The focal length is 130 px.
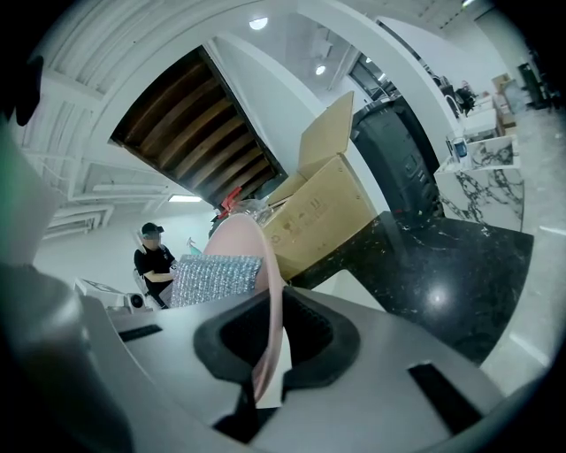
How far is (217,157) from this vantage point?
5.570ft

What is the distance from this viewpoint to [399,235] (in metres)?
0.317

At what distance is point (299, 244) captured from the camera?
18.94 inches

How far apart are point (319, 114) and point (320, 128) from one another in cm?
15.2

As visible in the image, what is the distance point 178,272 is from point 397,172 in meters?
1.120

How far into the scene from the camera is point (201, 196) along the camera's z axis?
1961mm

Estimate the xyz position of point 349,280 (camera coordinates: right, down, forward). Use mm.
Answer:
(180, 159, 329)

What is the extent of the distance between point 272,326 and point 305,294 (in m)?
0.035

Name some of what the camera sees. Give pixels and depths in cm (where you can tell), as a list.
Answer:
- person [155, 257]
- scrubber [217, 279]: 10.1 cm

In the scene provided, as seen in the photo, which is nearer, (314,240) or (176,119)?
(314,240)

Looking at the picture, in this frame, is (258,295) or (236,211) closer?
(258,295)

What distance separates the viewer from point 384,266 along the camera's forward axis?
278mm

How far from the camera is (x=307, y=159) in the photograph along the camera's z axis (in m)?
0.728

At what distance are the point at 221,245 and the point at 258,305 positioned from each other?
0.527 feet

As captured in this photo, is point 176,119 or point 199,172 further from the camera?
point 199,172

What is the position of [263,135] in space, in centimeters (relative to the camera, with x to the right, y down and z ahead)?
(-31.1, -134.2, 182.1)

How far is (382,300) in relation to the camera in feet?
0.702

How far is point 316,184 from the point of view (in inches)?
16.46
